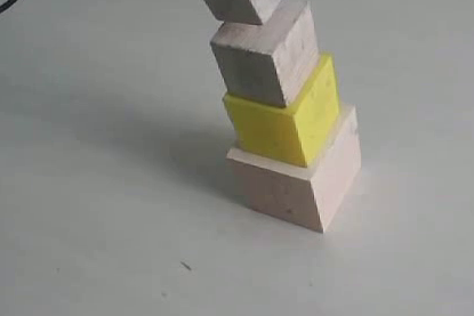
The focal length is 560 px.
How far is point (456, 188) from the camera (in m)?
0.48
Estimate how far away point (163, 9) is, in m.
0.72
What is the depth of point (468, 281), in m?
0.44
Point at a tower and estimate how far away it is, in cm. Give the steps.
Pixel: (289, 123)
Opposite edges: (227, 110), (337, 88)
Span in the image = sqrt((337 - 227)**2 + (110 - 88)**2) = 112 px
Actual span ~ 8.5 cm
Distance = focal length * actual span / span in the image = 560 * 8.5 / 112 = 42.5 cm
